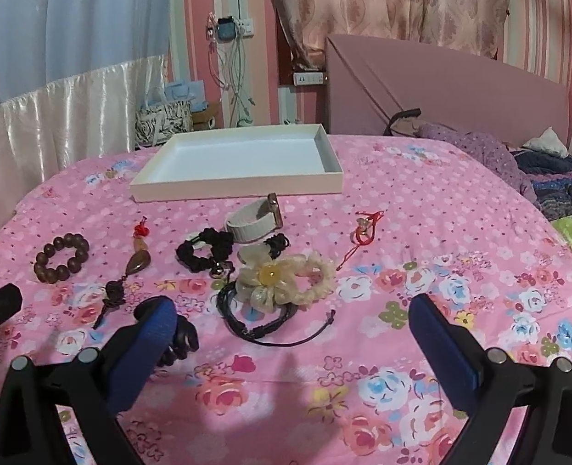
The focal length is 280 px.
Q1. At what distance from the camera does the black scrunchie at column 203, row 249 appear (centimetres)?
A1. about 32.5 centimetres

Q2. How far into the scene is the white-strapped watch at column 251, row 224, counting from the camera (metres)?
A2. about 0.316 metres

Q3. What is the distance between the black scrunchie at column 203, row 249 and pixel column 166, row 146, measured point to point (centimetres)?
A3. about 32.6 centimetres

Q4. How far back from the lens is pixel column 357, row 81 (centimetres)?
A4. about 116.7 centimetres

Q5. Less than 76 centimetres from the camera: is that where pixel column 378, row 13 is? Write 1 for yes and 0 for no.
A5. 0

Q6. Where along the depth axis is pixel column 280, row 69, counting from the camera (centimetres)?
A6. about 122.6 centimetres

